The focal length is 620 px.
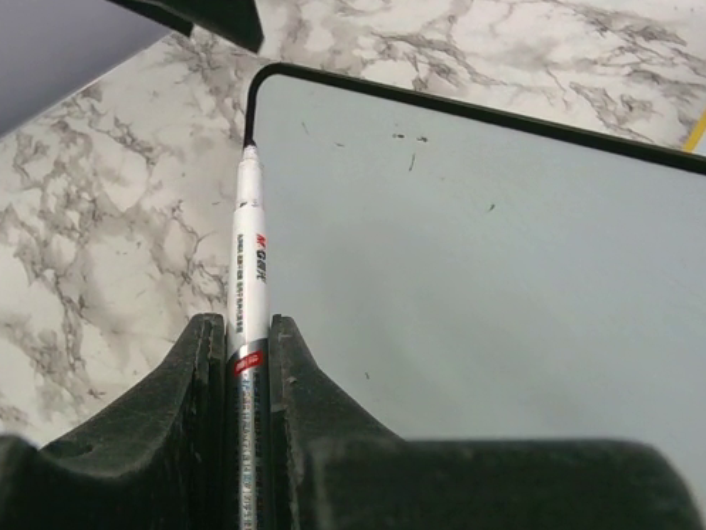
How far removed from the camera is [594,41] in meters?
0.57

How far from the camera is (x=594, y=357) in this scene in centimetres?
26.9

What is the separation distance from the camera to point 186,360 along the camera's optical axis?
0.10 m

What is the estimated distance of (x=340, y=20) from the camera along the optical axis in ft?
2.14

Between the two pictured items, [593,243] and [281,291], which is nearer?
[593,243]

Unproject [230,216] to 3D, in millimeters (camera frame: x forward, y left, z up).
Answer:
(517, 105, 41)

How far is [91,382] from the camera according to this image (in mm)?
443

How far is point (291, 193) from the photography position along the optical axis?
327 mm

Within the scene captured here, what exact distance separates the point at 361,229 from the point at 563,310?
100 millimetres

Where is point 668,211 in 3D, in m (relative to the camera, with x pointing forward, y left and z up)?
(0.238, -0.113, 0.020)

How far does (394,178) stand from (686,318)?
0.425ft

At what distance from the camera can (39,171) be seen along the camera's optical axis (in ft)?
1.94

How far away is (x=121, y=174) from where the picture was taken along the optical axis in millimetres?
570

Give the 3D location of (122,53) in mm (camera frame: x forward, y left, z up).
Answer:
(730, 286, 264)

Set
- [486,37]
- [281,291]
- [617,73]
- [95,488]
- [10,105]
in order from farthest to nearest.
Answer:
[10,105], [486,37], [617,73], [281,291], [95,488]

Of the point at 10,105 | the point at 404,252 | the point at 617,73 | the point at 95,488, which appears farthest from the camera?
the point at 10,105

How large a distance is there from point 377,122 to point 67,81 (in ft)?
1.87

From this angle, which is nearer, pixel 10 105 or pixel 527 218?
pixel 527 218

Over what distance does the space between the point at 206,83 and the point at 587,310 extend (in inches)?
19.29

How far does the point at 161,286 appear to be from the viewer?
0.48m

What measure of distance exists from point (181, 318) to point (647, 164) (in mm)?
338

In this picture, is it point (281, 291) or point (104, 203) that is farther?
point (104, 203)

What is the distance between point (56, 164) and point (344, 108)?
0.42 m
